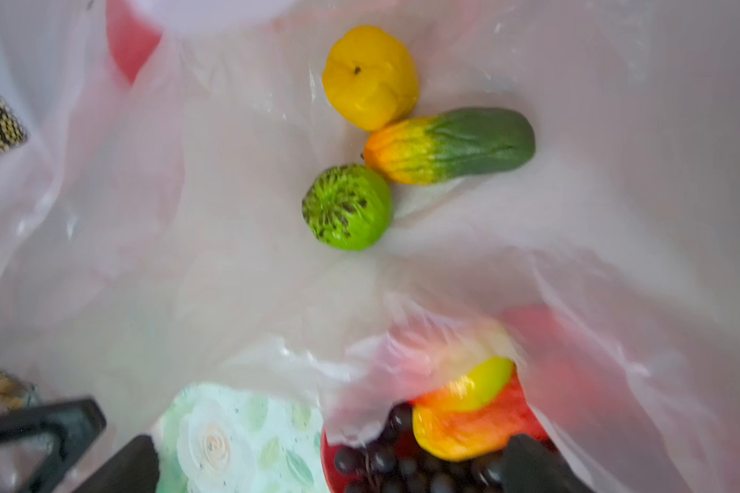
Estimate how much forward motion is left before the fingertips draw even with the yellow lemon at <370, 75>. 237 mm
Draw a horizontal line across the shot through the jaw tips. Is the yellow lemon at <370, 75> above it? yes
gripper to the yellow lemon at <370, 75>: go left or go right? right
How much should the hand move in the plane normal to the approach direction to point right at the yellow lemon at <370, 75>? right by 28 mm and up by 75 mm
